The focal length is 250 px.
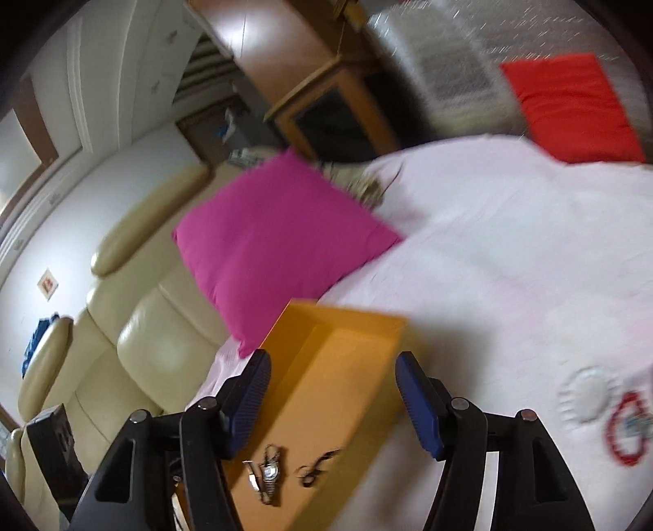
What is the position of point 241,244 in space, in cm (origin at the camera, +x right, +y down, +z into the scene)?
(-15.8, -7.6, 42.5)

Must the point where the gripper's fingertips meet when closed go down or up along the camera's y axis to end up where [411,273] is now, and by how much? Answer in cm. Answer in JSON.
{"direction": "up", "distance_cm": 5.7}

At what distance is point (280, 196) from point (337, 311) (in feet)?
0.948

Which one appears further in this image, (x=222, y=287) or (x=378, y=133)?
(x=378, y=133)

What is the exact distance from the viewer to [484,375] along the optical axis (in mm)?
191

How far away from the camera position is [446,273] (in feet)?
1.024

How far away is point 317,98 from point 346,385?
0.891 meters

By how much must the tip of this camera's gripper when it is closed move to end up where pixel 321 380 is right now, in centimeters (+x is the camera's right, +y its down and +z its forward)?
(-1.1, 7.7, 16.3)

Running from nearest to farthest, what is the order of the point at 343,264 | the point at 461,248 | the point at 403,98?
the point at 461,248
the point at 343,264
the point at 403,98

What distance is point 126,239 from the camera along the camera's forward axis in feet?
1.728

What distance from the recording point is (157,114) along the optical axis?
2.673 meters

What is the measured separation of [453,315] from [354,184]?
0.386 metres

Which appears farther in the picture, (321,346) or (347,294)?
(347,294)

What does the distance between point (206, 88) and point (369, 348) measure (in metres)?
5.301

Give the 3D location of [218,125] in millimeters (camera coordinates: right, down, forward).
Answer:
(-2065, -2994, 3608)

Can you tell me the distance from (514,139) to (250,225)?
0.615m

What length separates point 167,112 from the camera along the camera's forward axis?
2.877 metres

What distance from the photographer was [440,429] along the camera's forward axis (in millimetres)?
67

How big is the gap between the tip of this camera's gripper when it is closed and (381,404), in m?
0.092

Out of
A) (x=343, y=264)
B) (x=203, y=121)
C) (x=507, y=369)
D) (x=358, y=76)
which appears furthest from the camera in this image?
(x=203, y=121)

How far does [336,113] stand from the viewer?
2.402 ft

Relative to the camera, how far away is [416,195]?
0.496 m

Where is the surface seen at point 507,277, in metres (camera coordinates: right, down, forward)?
(0.212, -0.011, 0.247)

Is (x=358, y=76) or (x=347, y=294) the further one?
(x=358, y=76)

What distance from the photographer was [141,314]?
0.475 meters

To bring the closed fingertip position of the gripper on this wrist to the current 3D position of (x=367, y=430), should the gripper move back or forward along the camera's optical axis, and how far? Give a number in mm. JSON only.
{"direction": "forward", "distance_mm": 46}

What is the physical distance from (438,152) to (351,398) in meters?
0.550
